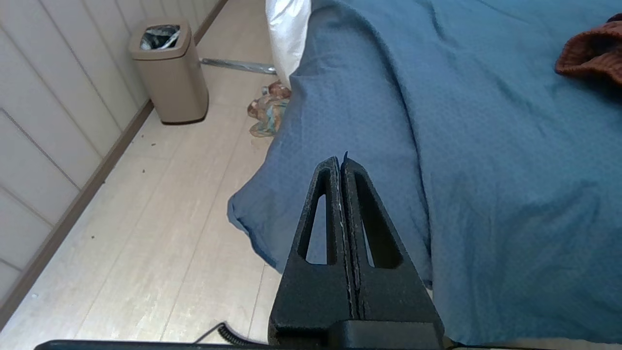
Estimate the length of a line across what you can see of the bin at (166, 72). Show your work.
Actual size ~ 20.2 cm
Edge pixels: (143, 80), (199, 62)
Size in pixels = sqrt((199 - 143)**2 + (80 - 62)**2) = 59 px
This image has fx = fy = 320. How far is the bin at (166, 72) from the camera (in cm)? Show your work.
Depth = focal length * actual size / size in pixels = 320 * 20.2 / 59 = 109.6 cm
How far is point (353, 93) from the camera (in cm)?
36.2
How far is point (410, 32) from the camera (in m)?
0.43
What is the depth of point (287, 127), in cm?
35.5
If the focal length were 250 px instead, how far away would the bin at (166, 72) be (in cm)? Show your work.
Depth = focal length * actual size / size in pixels = 250 * 20.2 / 59 = 85.6 cm
